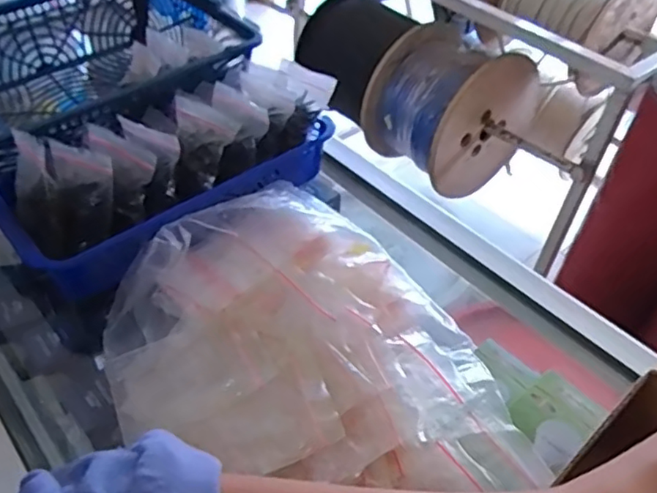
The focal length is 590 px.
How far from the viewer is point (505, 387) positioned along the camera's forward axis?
49.4 centimetres

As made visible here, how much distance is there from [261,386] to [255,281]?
9.4cm

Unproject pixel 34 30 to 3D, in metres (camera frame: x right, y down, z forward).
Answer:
(-0.319, -0.234, 0.628)

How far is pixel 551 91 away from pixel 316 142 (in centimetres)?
166.8

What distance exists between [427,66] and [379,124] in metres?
0.17

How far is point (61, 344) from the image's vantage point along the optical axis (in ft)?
1.88

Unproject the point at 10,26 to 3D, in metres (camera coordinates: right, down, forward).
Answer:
(-0.335, -0.231, 0.610)

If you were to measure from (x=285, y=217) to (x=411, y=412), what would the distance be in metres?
0.17

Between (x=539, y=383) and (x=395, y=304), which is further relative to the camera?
(x=539, y=383)

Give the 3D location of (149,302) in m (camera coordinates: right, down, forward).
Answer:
(-0.127, 0.040, 0.410)

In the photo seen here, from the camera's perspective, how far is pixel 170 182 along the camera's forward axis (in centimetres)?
44.7

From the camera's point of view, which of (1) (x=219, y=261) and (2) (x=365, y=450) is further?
(1) (x=219, y=261)

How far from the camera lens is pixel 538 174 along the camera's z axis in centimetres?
212.8

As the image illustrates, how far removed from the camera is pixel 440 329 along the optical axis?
1.294 ft

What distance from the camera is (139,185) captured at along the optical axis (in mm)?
429

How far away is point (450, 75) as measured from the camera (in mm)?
1354

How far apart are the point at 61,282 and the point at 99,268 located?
1.10 inches

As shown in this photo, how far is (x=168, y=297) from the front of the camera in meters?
0.41

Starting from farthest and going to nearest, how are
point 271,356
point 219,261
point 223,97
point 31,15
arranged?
point 31,15, point 223,97, point 219,261, point 271,356

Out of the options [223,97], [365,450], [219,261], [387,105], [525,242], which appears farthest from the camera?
[525,242]

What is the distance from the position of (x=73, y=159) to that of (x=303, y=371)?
8.89 inches

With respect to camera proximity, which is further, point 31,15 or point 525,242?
point 525,242

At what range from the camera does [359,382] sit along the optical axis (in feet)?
1.13
